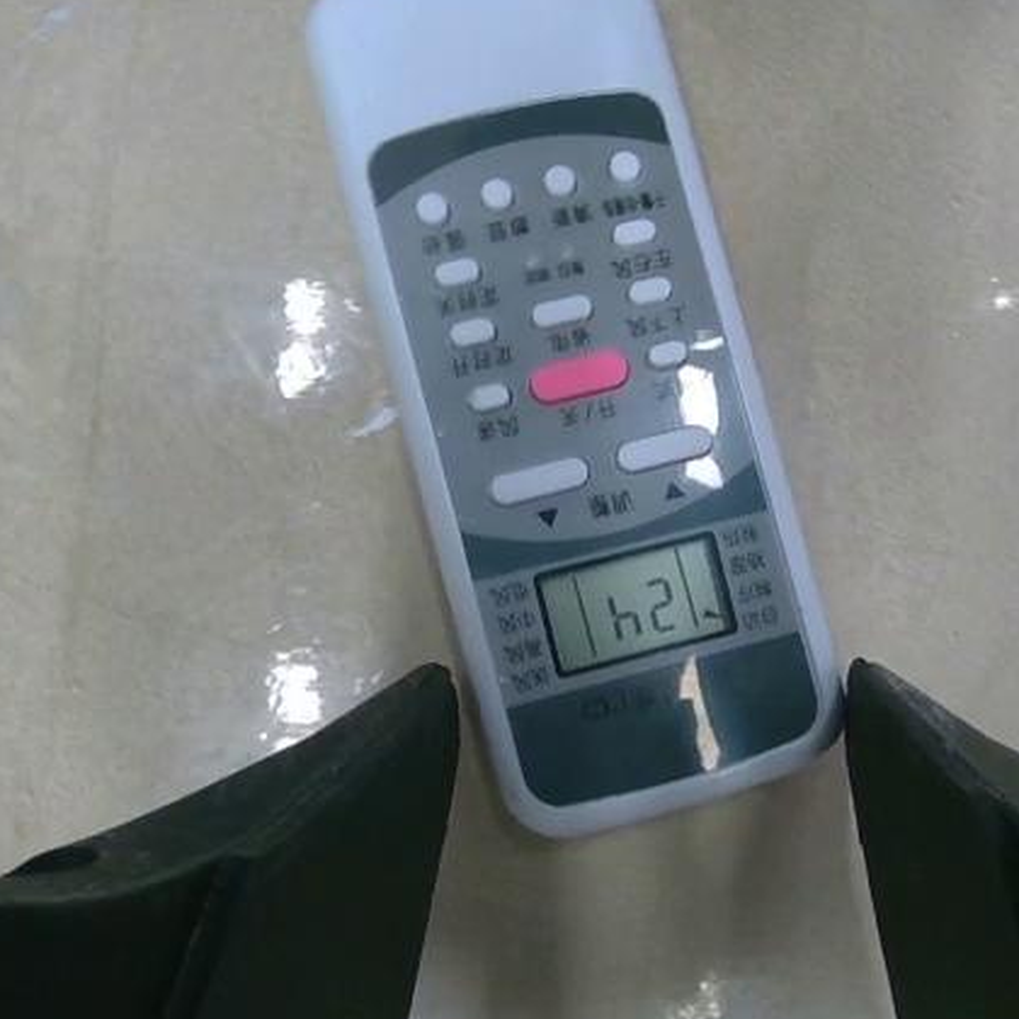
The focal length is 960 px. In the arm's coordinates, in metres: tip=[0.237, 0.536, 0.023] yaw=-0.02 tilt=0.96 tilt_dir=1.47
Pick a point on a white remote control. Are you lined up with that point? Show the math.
White remote control: pixel (622, 551)
Spot straight below the gripper: (645, 682)
Error right in the image ≈ -0.005 m
Error up in the image ≈ 0.019 m
Image right, in the arm's axes = (cos(yaw), sin(yaw)) = (cos(-0.02), sin(-0.02)) = (1.000, -0.020)
Image up, in the arm's axes = (-sin(yaw), cos(yaw)) = (0.020, 1.000)
Move = error right × image right + error up × image up = -0.005 × (1.000, -0.020) + 0.019 × (0.020, 1.000) = (-0.005, 0.019) m
New position = tip + move = (0.237, 0.536) + (-0.005, 0.019) = (0.232, 0.555) m
Length of the move = √((-0.005)² + 0.019²) = 0.01965 m
Lined up (within 0.02 m)? 0.01965 < 0.02, so yes
